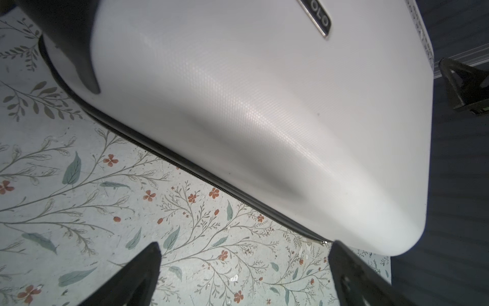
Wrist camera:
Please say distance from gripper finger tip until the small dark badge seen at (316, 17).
That's about 13.7 cm.
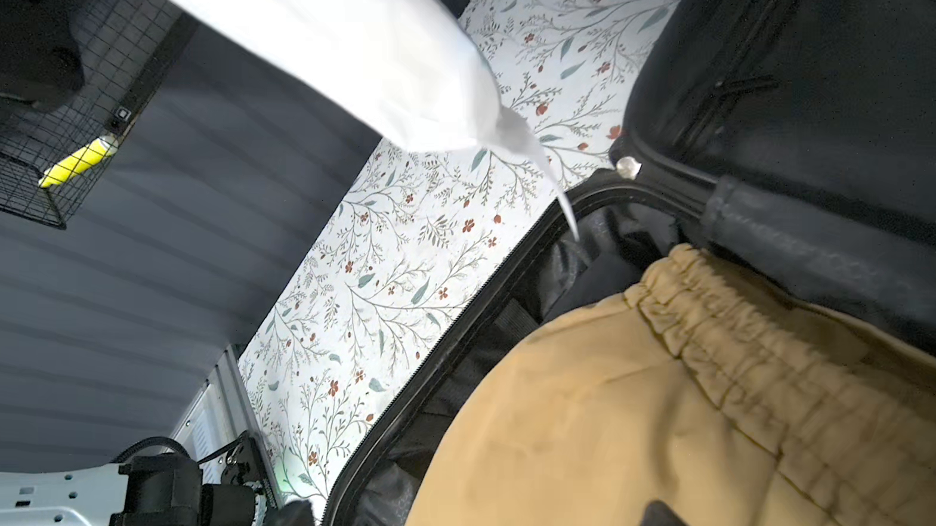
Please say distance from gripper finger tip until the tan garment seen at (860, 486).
That's about 13.3 cm.
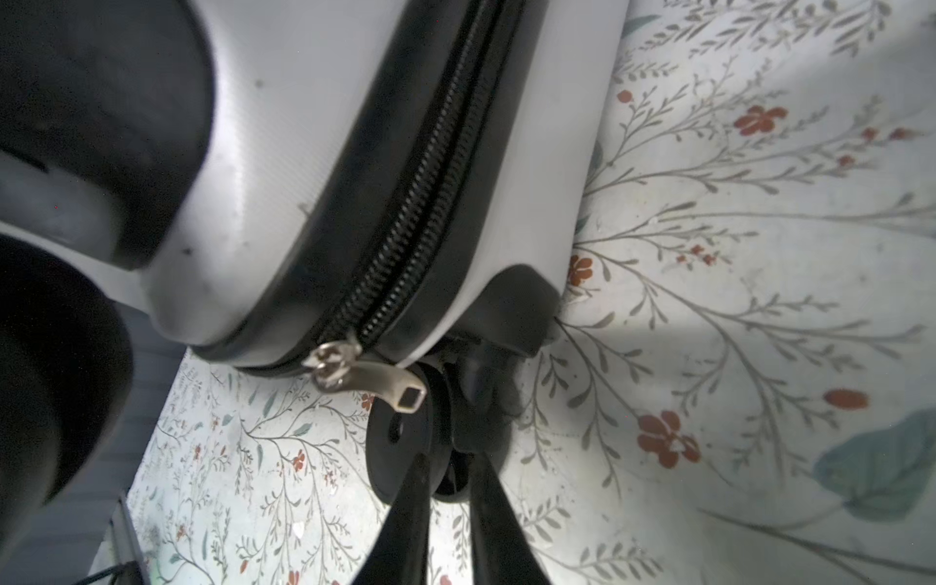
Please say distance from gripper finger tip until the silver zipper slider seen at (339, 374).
That's about 4.3 cm.
